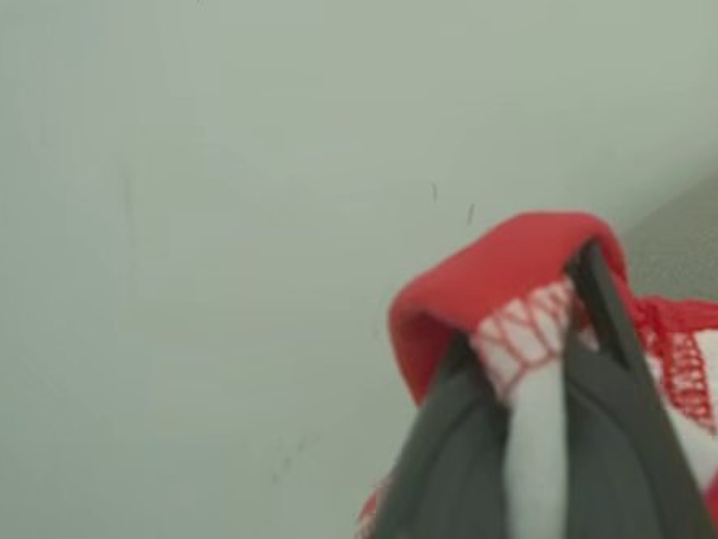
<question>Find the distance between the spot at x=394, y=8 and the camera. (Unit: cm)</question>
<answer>63.4</answer>
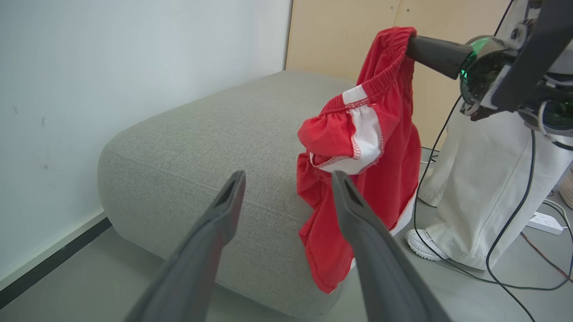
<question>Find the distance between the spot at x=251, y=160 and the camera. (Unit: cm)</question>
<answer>40.0</answer>
